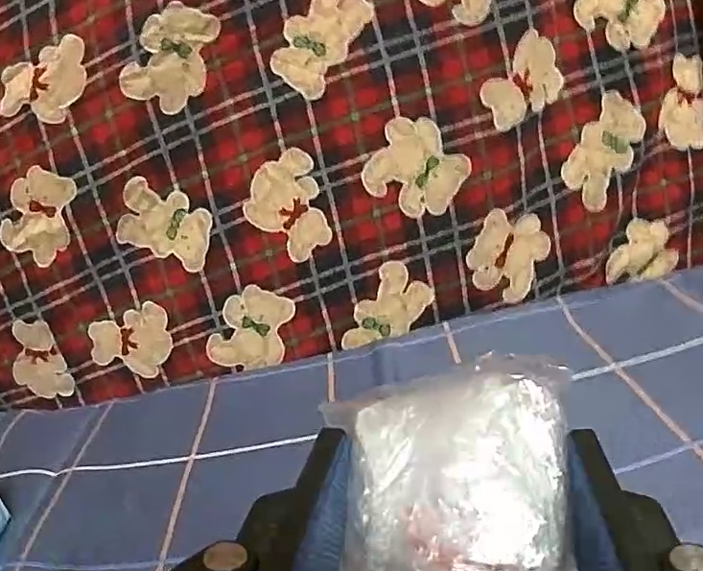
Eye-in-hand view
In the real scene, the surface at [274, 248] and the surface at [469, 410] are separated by 33 cm, point to point.
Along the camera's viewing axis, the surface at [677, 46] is 39 cm out.
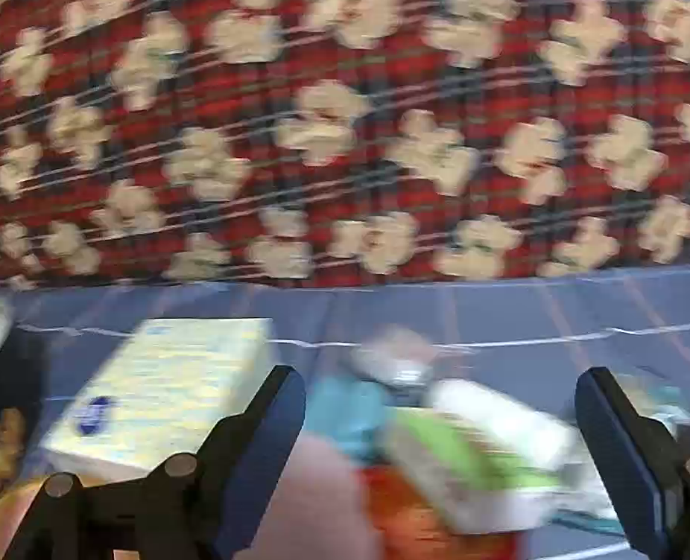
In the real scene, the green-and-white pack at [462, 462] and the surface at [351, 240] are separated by 29 cm, point to point.
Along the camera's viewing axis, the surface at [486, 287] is 41 cm out.
